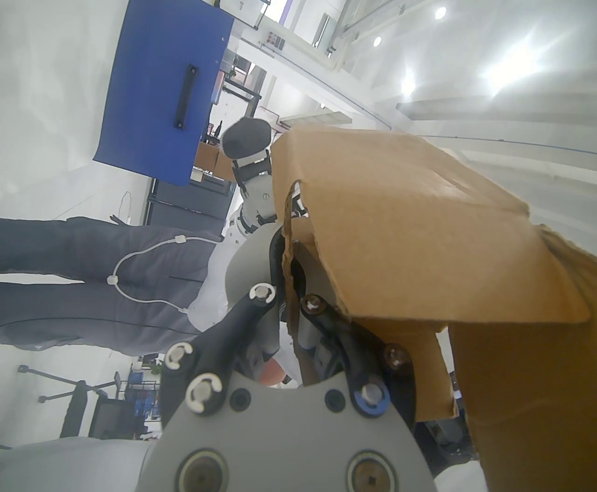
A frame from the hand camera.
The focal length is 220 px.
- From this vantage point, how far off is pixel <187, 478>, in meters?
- Approximately 0.043 m.
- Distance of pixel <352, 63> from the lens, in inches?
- About 213.6 in from the camera.
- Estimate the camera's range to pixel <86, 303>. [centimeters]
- Close to 64.5 cm.
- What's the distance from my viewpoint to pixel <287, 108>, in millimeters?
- It's about 6766 mm away.
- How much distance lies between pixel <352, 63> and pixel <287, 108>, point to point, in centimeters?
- Approximately 215.8 cm.
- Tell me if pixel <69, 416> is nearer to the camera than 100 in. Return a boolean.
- true
